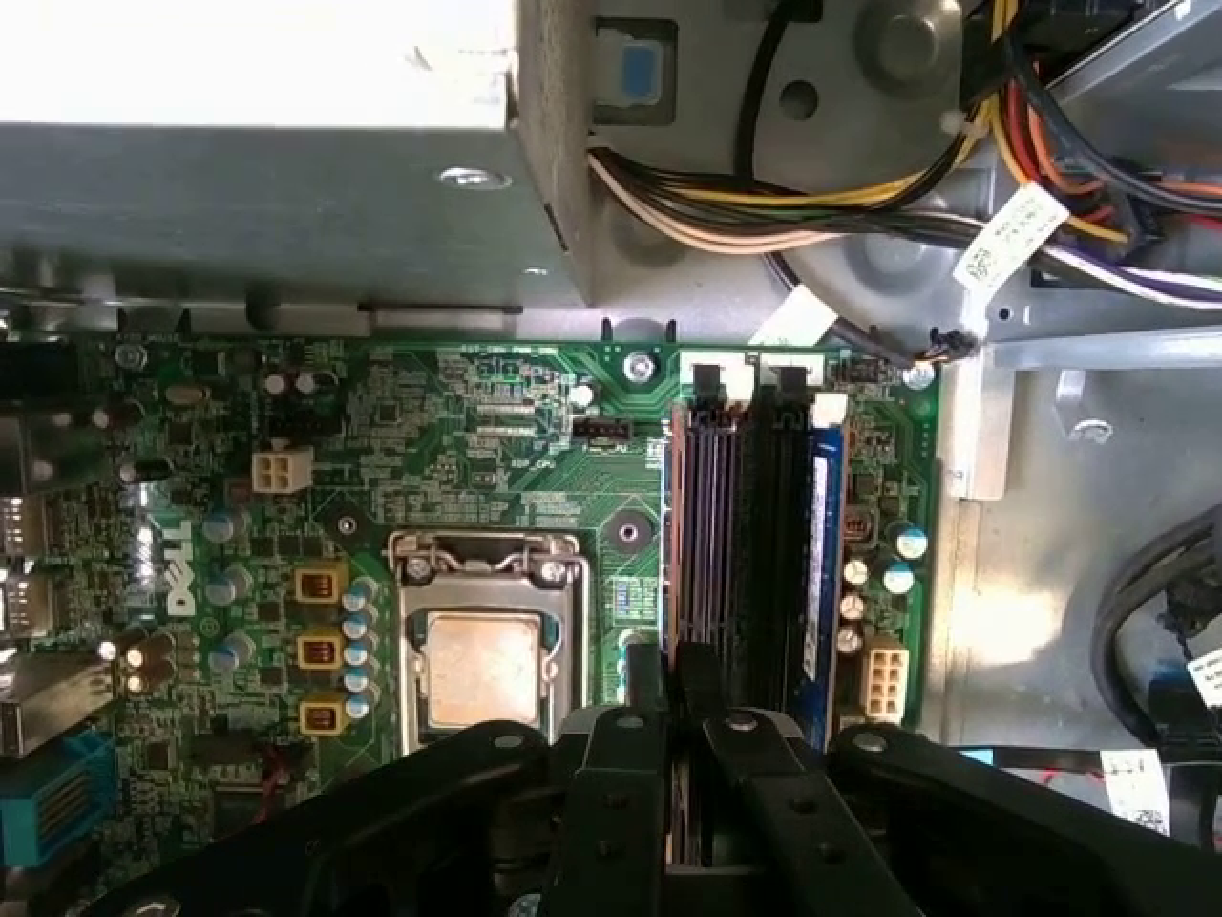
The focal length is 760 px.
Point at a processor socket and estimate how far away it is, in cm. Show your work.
Location: (493, 602)
Endpoints: (400, 642), (586, 629)
Size in pixels = √((586 - 400)² + (642 - 629)²) = 186 px
Physical size ≈ 5.0 cm
Distance from the camera = focal length × physical size / size in pixels = 760 × 5.0 / 186 = 20.4 cm
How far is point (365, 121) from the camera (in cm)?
5.3
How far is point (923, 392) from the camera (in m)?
0.20
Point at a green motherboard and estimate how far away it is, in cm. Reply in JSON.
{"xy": [506, 440], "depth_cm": 19.8}
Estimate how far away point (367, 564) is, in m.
0.20
